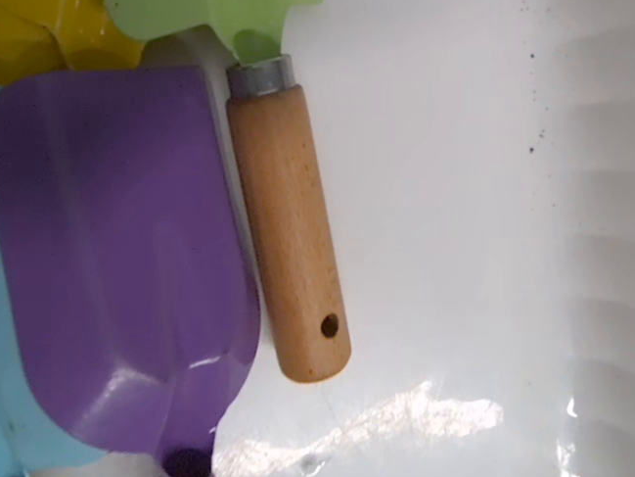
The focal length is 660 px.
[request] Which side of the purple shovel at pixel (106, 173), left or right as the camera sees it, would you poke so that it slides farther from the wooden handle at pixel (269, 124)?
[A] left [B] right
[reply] [B]
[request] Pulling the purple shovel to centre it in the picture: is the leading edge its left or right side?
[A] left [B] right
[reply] [B]
